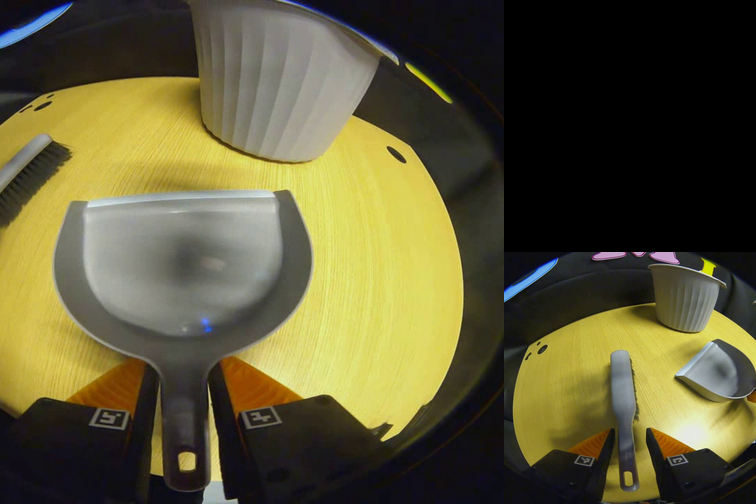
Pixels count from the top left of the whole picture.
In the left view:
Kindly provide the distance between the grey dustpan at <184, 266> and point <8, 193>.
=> Approximately 22.8 cm
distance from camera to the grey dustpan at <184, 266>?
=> Approximately 16.3 cm
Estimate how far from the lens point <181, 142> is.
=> Approximately 22.4 cm
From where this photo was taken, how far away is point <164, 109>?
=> Approximately 25.1 cm
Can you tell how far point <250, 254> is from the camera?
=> Approximately 17.9 cm
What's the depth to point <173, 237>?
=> Approximately 16.7 cm
